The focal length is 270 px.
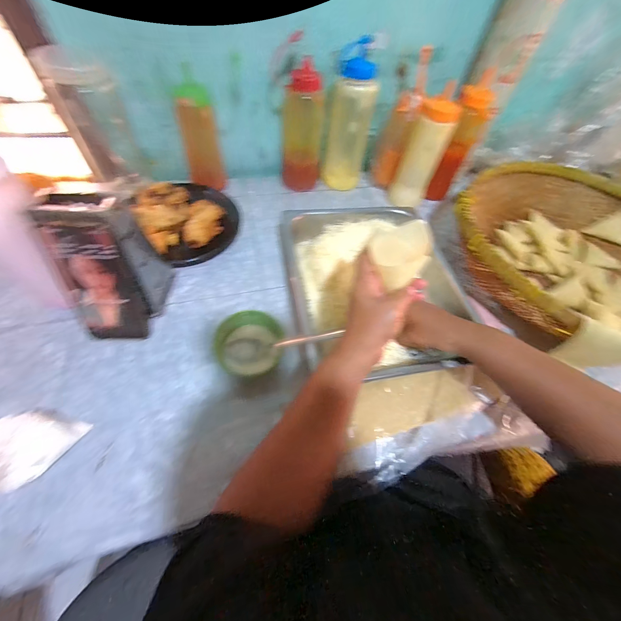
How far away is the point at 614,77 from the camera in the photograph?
0.56 meters

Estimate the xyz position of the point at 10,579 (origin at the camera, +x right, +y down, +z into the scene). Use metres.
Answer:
(-0.285, 0.255, 0.257)

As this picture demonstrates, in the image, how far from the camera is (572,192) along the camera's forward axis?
57.3 cm

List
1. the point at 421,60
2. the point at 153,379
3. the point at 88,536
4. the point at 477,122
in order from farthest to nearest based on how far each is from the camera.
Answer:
1. the point at 477,122
2. the point at 421,60
3. the point at 153,379
4. the point at 88,536

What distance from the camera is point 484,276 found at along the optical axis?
1.418ft

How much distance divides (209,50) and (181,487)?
623mm

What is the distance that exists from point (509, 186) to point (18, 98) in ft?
3.14

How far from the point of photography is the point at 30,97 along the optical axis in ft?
1.51

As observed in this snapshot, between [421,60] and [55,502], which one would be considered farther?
[421,60]

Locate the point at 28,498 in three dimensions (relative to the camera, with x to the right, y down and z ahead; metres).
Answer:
(-0.291, 0.195, 0.280)

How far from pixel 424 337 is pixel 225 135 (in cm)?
53.4

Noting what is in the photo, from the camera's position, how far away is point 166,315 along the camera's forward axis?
0.41 m

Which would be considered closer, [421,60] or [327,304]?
[327,304]

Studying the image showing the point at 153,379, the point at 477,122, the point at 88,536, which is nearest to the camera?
the point at 88,536

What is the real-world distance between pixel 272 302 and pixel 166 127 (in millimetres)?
403

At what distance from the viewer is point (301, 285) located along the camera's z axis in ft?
1.49

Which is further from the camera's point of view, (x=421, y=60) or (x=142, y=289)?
(x=421, y=60)

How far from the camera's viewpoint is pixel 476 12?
0.49 meters

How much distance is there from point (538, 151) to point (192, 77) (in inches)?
28.84

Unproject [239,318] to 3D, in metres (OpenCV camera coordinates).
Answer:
(-0.098, 0.011, 0.372)

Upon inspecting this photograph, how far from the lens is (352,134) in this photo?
549 mm

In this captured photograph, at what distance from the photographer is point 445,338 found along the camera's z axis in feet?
1.10

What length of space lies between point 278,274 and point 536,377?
374 millimetres
